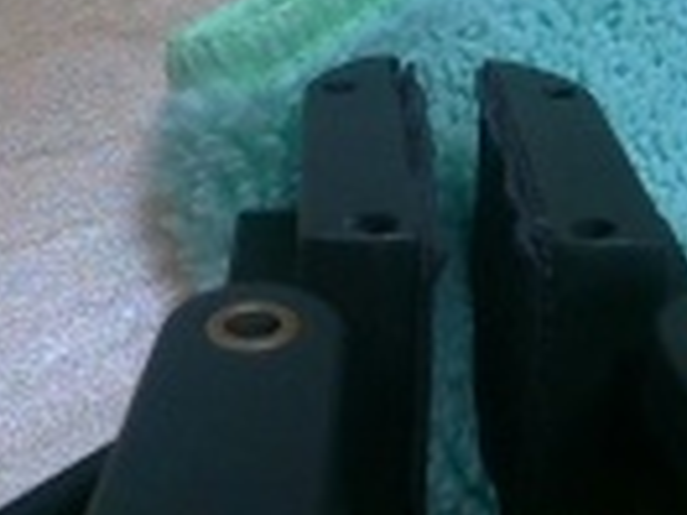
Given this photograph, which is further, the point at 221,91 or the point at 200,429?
the point at 221,91

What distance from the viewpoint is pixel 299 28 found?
0.344ft

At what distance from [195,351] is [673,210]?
0.054 metres

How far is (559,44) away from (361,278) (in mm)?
44

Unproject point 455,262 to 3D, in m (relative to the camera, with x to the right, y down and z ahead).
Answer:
(0.010, 0.000, 0.101)

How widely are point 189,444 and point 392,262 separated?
2.1cm

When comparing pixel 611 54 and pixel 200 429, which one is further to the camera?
pixel 611 54

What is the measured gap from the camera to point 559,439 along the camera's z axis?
79 mm

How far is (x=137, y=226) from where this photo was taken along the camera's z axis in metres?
0.109

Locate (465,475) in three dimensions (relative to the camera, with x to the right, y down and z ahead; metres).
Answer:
(0.010, 0.018, 0.094)

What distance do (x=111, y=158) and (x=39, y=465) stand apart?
29 millimetres

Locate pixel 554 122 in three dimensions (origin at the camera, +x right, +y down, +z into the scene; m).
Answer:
(0.017, -0.011, 0.092)

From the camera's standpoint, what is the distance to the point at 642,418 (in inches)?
3.08

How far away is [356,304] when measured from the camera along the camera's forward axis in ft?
0.258

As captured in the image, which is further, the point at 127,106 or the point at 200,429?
the point at 127,106

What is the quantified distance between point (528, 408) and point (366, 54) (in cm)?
4.1

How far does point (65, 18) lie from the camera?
0.114 meters

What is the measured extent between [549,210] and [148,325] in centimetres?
4.3

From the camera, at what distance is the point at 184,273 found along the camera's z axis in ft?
0.350

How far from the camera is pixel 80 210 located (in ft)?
0.356

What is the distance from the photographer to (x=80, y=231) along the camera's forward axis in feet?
0.354
